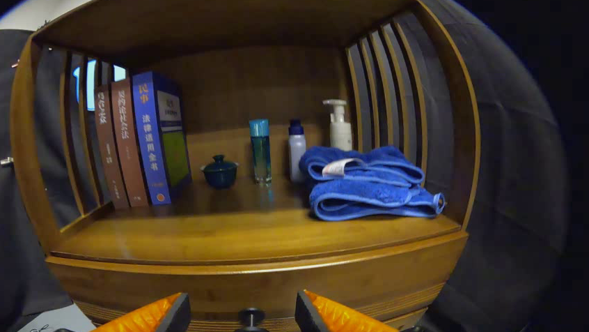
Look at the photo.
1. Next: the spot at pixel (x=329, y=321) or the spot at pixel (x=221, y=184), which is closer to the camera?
the spot at pixel (x=329, y=321)
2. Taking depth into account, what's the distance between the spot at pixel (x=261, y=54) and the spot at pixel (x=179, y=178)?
15.7 inches
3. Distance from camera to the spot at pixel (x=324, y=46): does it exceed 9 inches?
yes
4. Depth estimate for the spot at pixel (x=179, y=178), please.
17.1 inches
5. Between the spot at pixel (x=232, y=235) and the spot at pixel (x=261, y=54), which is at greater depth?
the spot at pixel (x=261, y=54)
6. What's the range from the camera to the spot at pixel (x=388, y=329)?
2.9 inches
